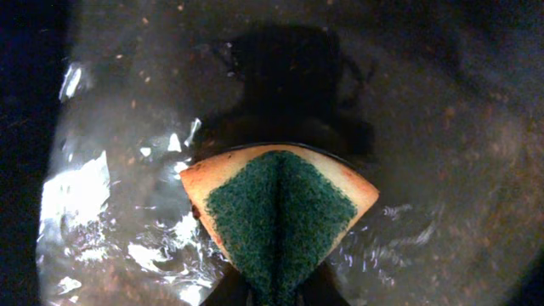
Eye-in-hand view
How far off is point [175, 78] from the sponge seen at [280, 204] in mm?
49 mm
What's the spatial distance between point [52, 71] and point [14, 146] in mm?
23 mm
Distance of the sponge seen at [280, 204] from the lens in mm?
70 mm
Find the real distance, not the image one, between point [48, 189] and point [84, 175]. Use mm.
12 mm
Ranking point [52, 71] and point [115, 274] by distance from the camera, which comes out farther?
point [115, 274]
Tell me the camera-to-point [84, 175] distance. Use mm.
92 mm
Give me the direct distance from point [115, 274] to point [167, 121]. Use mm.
66 mm
